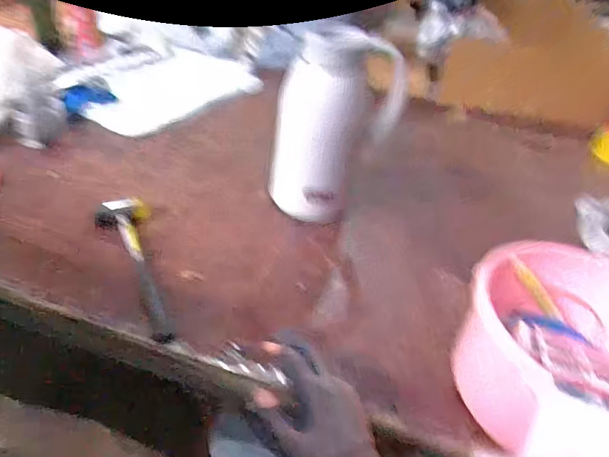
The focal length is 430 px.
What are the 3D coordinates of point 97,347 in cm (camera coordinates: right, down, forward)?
(-35.9, 20.7, 72.4)

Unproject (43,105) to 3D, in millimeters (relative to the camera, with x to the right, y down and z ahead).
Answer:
(-512, -241, 809)

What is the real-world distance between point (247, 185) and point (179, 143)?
0.636 ft

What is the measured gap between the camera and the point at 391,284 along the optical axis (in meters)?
0.621

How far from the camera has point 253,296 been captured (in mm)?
597

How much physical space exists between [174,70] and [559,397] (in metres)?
1.168

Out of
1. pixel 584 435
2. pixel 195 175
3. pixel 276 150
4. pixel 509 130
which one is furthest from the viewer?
pixel 509 130

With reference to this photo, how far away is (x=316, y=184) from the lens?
2.324 ft

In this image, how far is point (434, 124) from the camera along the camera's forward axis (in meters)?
1.199

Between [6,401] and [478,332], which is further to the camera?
[6,401]

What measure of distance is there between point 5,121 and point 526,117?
1.146m

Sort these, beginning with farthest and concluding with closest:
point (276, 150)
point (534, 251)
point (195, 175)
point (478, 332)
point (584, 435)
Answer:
point (195, 175), point (276, 150), point (534, 251), point (478, 332), point (584, 435)

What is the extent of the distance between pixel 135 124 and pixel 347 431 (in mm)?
776

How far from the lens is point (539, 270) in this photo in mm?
595

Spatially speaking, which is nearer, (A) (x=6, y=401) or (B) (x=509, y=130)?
(A) (x=6, y=401)

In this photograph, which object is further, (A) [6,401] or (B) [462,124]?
(B) [462,124]

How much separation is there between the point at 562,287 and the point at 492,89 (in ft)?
3.011

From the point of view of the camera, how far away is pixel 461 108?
121.0cm

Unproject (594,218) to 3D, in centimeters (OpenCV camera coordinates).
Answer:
(47.6, -1.6, 76.2)

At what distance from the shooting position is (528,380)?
15.56 inches

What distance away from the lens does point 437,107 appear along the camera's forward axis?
1.213 metres

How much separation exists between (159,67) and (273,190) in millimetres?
695

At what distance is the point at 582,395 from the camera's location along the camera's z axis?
372 millimetres
